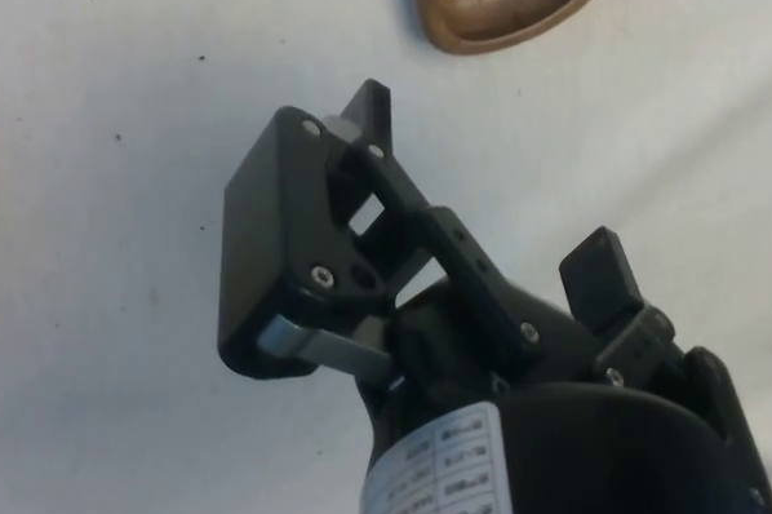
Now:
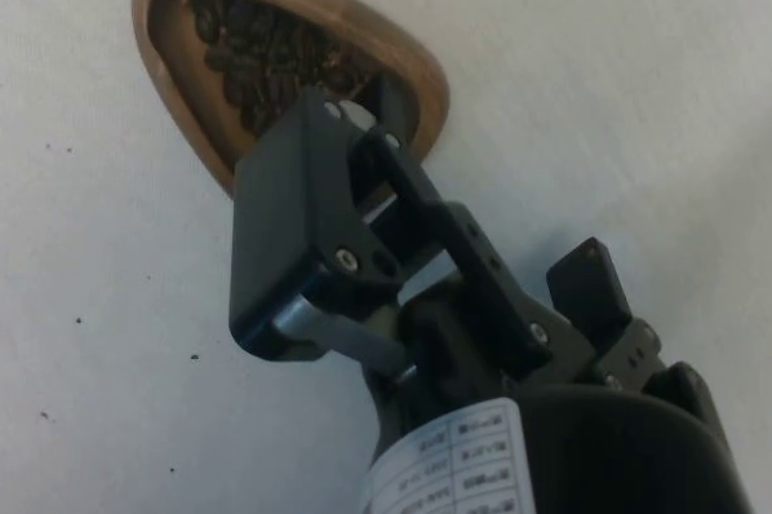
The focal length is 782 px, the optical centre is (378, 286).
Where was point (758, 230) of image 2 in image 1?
[707, 167]
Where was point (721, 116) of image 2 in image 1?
[727, 73]
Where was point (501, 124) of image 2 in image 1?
[599, 20]
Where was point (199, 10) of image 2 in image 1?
out of view
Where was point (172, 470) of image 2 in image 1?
[202, 228]
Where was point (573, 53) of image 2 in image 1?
out of view
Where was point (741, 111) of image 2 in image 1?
[739, 75]
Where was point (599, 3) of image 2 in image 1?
out of view
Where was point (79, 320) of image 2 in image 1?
[202, 58]
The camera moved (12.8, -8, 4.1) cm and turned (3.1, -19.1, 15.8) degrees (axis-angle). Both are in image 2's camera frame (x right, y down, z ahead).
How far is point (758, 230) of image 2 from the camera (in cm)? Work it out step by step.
Match in image 1: (707, 167)
Lens distortion: small
With the camera's turn undone = (707, 167) rotated by (-3.1, 19.1, -15.8) degrees = (1015, 44)
Shift in x = 1015 - 758 = 257 px
Pixels from centre = 1015 - 378 = 637 px
Depth = (focal length * move right - pixels from centre * move ahead) / shift = (782 * 12.8 - 637 * 4.1) / 257 = (10009.6 - 2611.7) / 257 = 7397.9 / 257 = 28.8 cm
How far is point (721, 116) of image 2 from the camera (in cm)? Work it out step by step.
Match in image 1: (727, 73)
Lens distortion: small
With the camera's turn undone = (727, 73) rotated by (-3.1, 19.1, -15.8) degrees = (1005, -70)
Shift in x = 1005 - 721 = 284 px
Pixels from centre = 1005 - 378 = 627 px
Depth = (focal length * move right - pixels from centre * move ahead) / shift = (782 * 12.8 - 627 * 4.1) / 284 = (10009.6 - 2570.7) / 284 = 7438.9 / 284 = 26.2 cm
